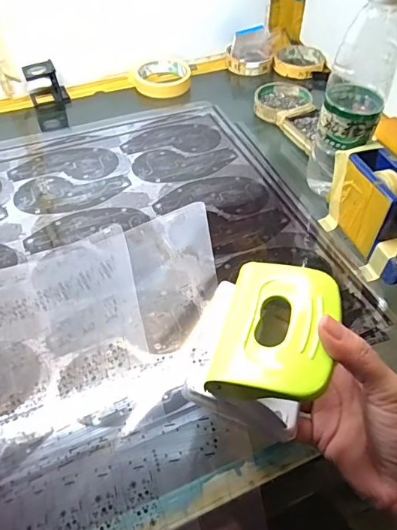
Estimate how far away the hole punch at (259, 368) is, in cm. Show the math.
Edge pixels: (302, 266), (243, 424)
Real size: about 11.3 cm
Size in pixels = sqrt((302 - 243)^2 + (424 - 266)^2) = 169 px
Focal length: about 440 px
Distance from the camera = focal length * real size / size in pixels = 440 * 11.3 / 169 = 29.4 cm
